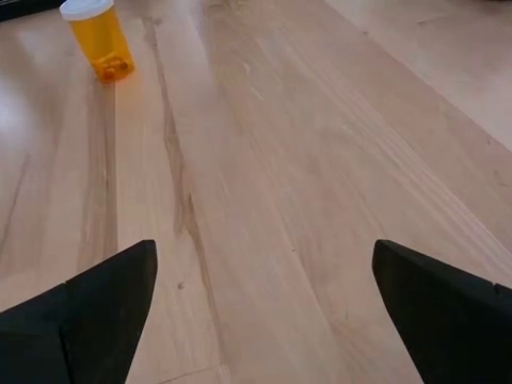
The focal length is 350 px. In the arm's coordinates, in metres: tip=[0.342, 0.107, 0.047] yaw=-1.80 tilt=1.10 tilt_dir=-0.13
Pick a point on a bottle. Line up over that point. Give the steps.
Bottle: at (91, 16)
Where the gripper would land: (278, 325)
Gap right in the image ~ -0.127 m
Gap up in the image ~ 0.238 m
Image right, in the arm's axes = (cos(yaw), sin(yaw)) = (cos(-1.80), sin(-1.80)) = (-0.227, -0.974)
Image up, in the arm's axes = (-sin(yaw), cos(yaw)) = (0.974, -0.227)
Move = gap right * image right + gap up * image up = -0.127 * (-0.227, -0.974) + 0.238 * (0.974, -0.227) = (0.261, 0.070) m
Goal = tip + move = (0.342, 0.107) + (0.261, 0.070) = (0.603, 0.177) m
Length of the move = sqrt(0.261**2 + 0.070**2) = 0.270 m
Lined up already (within 0.02 m)? 0.270 >= 0.02, so no
